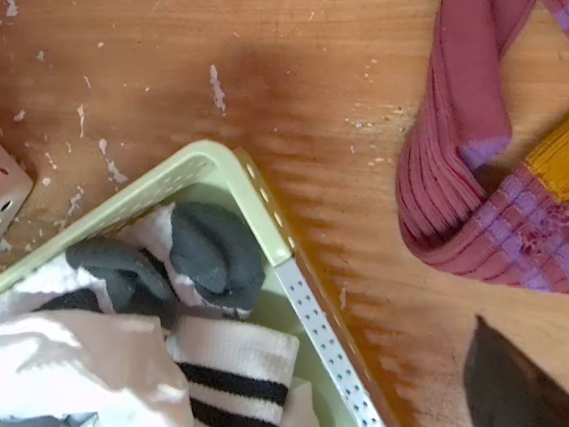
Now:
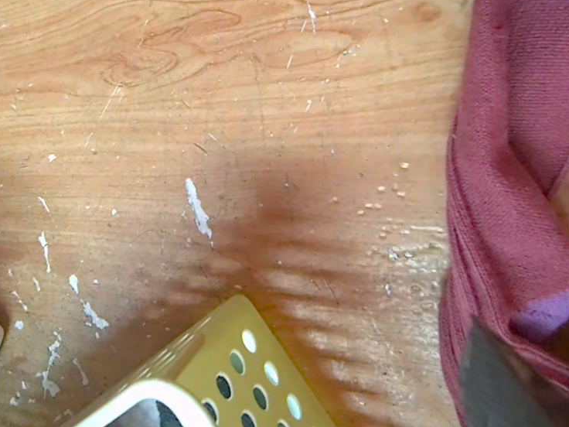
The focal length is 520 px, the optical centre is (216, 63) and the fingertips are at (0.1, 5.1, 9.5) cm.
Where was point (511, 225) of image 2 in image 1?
[468, 88]
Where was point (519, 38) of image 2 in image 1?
out of view
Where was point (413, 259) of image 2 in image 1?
[373, 128]
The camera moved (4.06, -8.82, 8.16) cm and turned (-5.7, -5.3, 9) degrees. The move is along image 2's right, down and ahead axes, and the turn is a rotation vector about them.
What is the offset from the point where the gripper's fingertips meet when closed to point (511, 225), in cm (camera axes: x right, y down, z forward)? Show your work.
In image 1: (468, 88)
Lens distortion: small
Corrected for the turn = (468, 88) rotated by (5.7, 5.3, -9) degrees = (528, -10)
Disparity in y = -10 − 225 = -235 px
Pixels from centre = -10 − 63 = -73 px
Depth = (focal length × move down − pixels from centre × move ahead) / disparity = (520 × (-8.82) − (-73) × 8.16) / (-235) = (-4586.4 − (-595.68)) / (-235) = -3990.72 / (-235) = 17.0 cm
Right of the camera ≈ 9.7 cm
Down from the camera ≈ 4.9 cm
From the fingertips = (right, down, depth) − fingertips = (9.7, 4.9, 17.0) − (0.1, 5.1, 9.5) = (9.6, -0.2, 7.5) cm
Between the fingers? no
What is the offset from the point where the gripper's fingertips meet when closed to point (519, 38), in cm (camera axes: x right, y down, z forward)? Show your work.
In image 1: out of view, so can't triangulate
Depth by eye ≈ 18.2 cm
Right of the camera = (x − centre x) × depth / focal length = (519 − 216) × 18.2 / 520 = 10.6 cm
Down from the camera = (y − centre y) × depth / focal length = (38 − 63) × 18.2 / 520 = -0.9 cm
From the fingertips = (right, down, depth) − fingertips = (10.6, -0.9, 18.2) − (0.1, 5.1, 9.5) = (10.5, -6.0, 8.7) cm
Between the fingers? no
